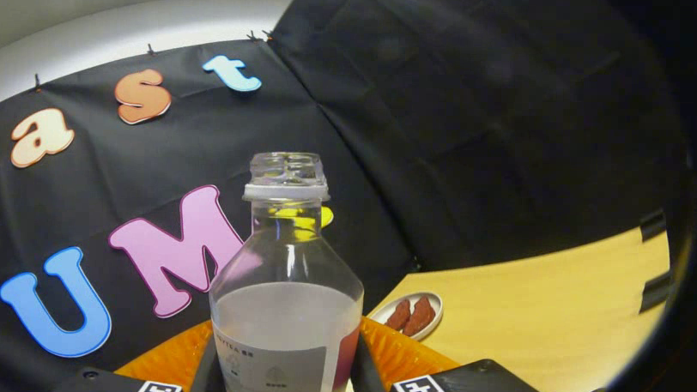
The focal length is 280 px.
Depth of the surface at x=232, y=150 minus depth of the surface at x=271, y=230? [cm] 76.6 centimeters.
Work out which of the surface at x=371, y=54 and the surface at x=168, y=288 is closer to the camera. The surface at x=168, y=288.
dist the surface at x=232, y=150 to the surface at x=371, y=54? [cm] 74.9 centimeters.
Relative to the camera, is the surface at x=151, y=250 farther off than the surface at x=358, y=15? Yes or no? No.
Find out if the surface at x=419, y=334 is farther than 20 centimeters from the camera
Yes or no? Yes.
